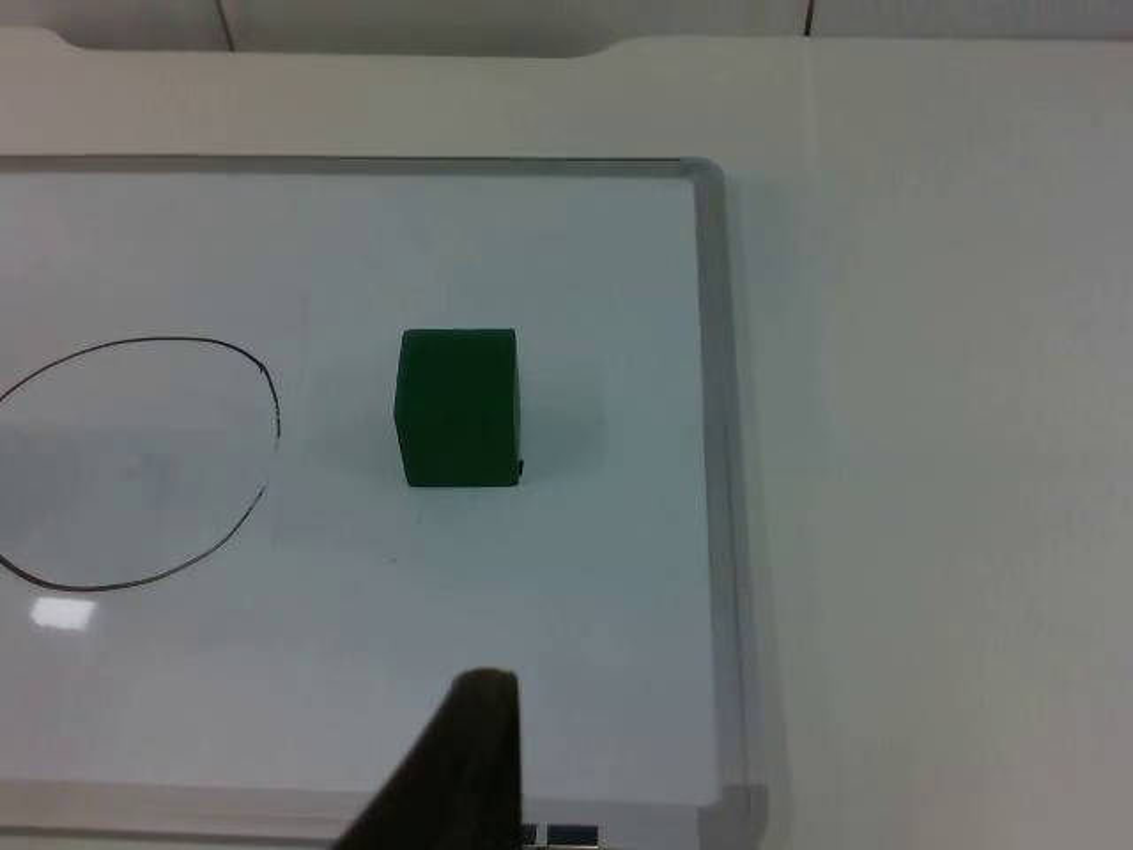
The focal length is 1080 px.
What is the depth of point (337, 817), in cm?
38.1
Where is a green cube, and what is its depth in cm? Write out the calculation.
Position in the image: (459, 406)
Edges: (454, 330), (460, 486)
Apparent span = sqrt((460 - 454)^2 + (486 - 330)^2) = 156 px
True span ≈ 6.7 cm
Depth = focal length * true span / apparent span = 1080 * 6.7 / 156 = 46.4 cm
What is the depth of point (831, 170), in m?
0.606
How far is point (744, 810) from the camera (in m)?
0.378
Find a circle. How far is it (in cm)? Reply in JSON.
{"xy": [142, 463], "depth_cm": 48.5}
